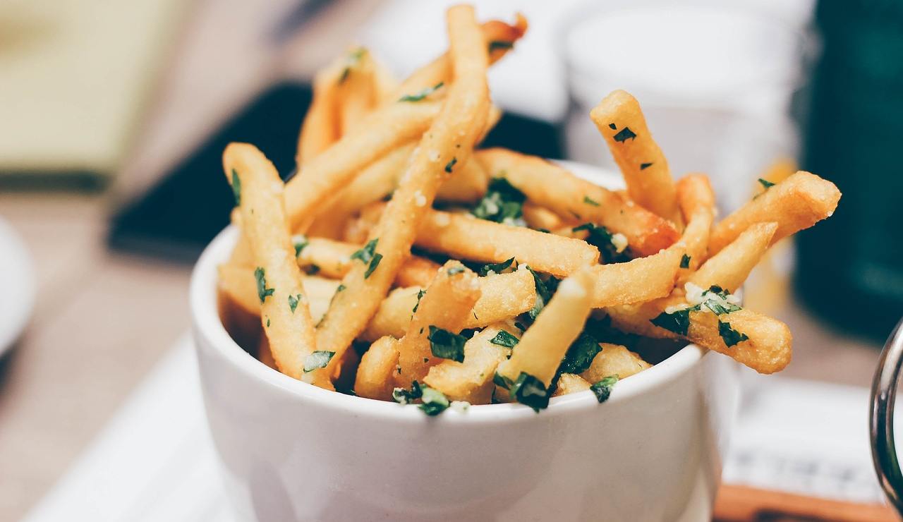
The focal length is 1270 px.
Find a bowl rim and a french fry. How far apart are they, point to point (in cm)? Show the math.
Bowl rim: at (377, 408), depth ≈ 24.2 cm
French fry: at (415, 187), depth ≈ 26.6 cm
Offset in the image plane ≈ 4.4 cm
Depth offset = 26.6 - 24.2 = 2.4 cm
Distance = √(offset in the image plane² + depth offset²) = √(4.4² + 2.4²) = 5.0 cm
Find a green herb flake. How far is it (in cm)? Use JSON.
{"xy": [501, 203], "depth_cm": 28.5}
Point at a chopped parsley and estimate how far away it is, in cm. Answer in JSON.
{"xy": [602, 242], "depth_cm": 27.4}
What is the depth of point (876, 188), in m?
0.424
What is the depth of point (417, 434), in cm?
24.1
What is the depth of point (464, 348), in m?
0.245
